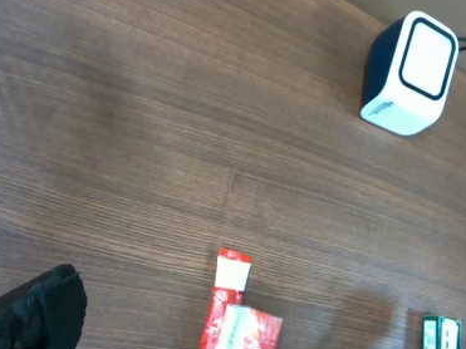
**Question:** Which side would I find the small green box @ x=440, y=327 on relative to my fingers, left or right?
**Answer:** That's right.

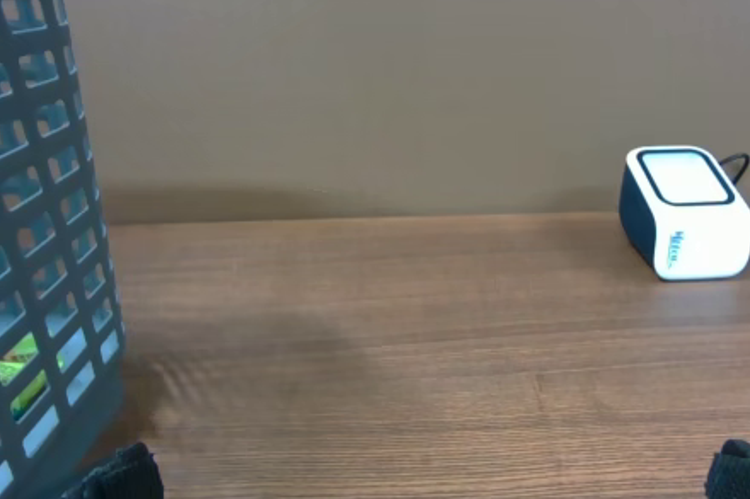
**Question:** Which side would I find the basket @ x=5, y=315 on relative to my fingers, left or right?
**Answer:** That's left.

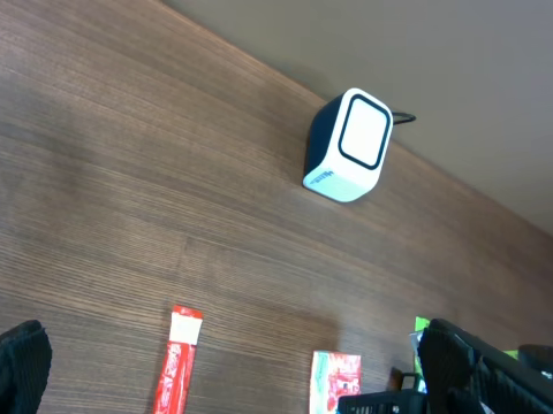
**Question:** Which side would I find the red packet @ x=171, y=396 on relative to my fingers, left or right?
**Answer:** That's left.

